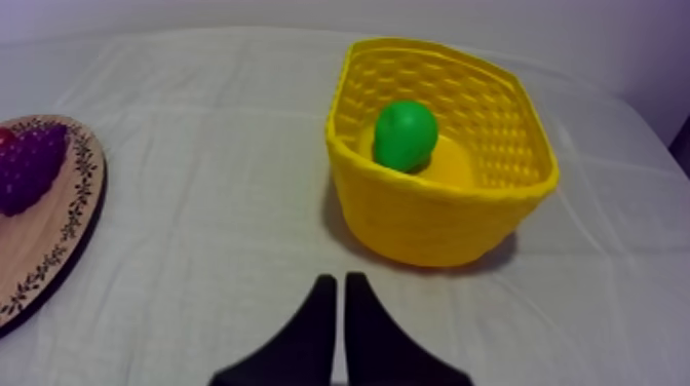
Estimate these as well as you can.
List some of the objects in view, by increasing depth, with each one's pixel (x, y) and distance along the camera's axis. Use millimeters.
- round wooden tray: [40, 245], 258 mm
- purple grape bunch: [30, 162], 279 mm
- green toy fruit: [407, 131], 349 mm
- yellow basket: [493, 162], 388 mm

